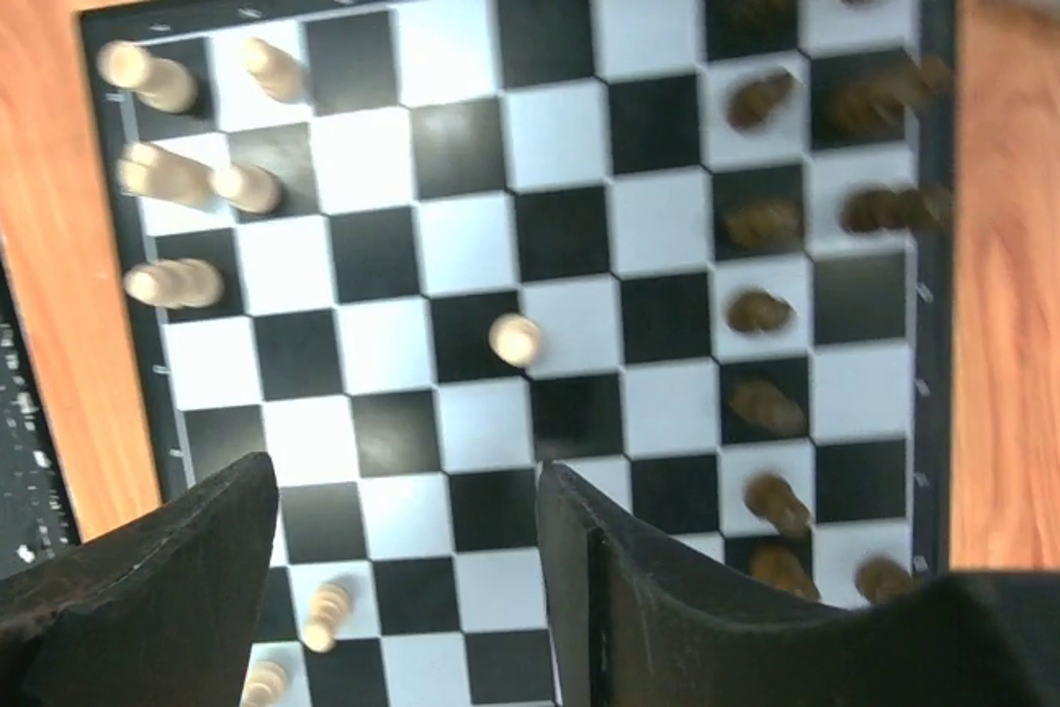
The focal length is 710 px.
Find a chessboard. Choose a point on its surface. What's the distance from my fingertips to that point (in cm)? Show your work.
Where the fingertips would meet: at (403, 474), depth ≈ 14.9 cm
Chessboard: at (527, 233), depth ≈ 23.6 cm
Ahead = object depth − fingertip depth = 23.6 − 14.9 = 8.7 cm
Right of the fingertips ≈ 3.8 cm
Down from the fingertips ≈ -7.0 cm
Total distance = √(ahead² + right² + down²) = √(8.7² + 3.8² + (-7.0)²) = 11.8 cm
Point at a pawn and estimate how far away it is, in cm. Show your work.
Pixel: (146, 74)
Edges: (99, 52), (195, 100)
Span in the image = √((195 − 99)² + (100 − 52)²) = 107 px
Real span ≈ 3.3 cm
Depth = focal length × real span / span in the image = 710 × 3.3 / 107 = 21.9 cm
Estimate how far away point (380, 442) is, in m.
0.254
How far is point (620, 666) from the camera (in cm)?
8.0
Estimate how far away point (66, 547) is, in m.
0.292
